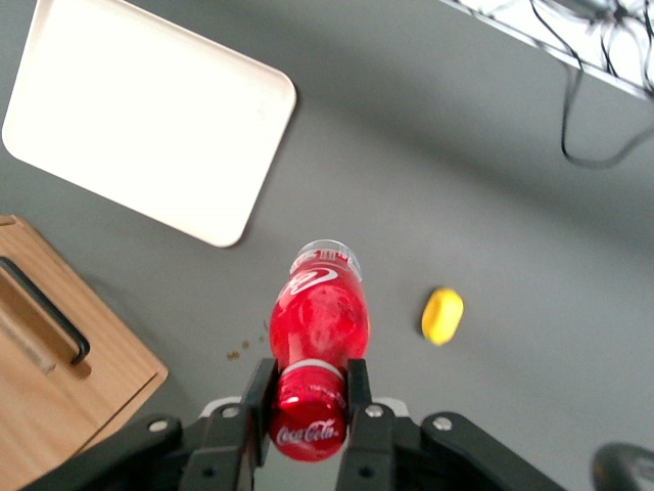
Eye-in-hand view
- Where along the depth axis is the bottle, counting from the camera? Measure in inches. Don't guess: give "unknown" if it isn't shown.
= 6.8
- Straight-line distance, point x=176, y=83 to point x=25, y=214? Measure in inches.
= 12.3
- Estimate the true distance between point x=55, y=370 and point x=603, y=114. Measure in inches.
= 31.5
